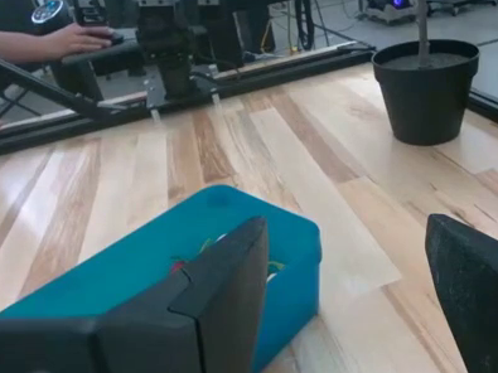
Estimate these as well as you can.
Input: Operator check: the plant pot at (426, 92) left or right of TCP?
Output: right
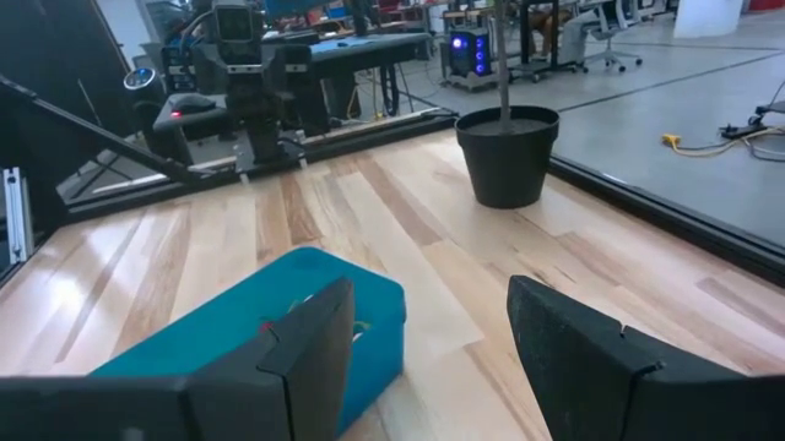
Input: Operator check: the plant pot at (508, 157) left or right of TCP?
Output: right
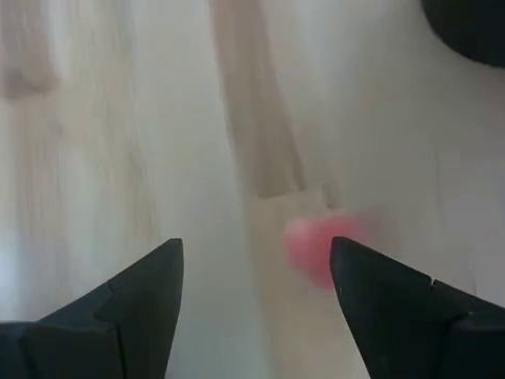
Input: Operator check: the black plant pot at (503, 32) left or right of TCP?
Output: right
